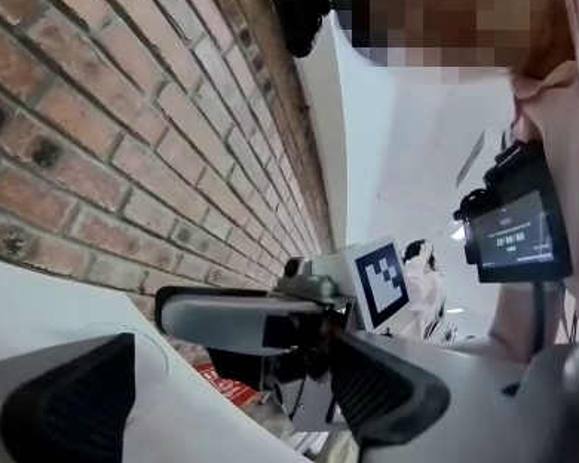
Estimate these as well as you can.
Q1. Farther one, the point at (149, 362) or pixel (153, 245)?
A1. pixel (153, 245)

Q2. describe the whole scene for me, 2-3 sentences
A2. The view is rotated, with a reddish brick-patterned surface on the left and white surfaces at the lower left and beyond the bricks. Black ribbed gripper fingers show along the bottom, and a gripper-like device with a black-and-white square marker sits near the center. On the right, a person in a light pink top with a pixelated face has a small black device with a lit screen on them.

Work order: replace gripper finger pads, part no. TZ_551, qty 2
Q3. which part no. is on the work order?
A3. TZ_551

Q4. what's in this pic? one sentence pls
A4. A tilted wrist-camera view of black gripper fingers and a device with a black-and-white square marker, next to a brick-patterned surface and a person whose face is pixelated.

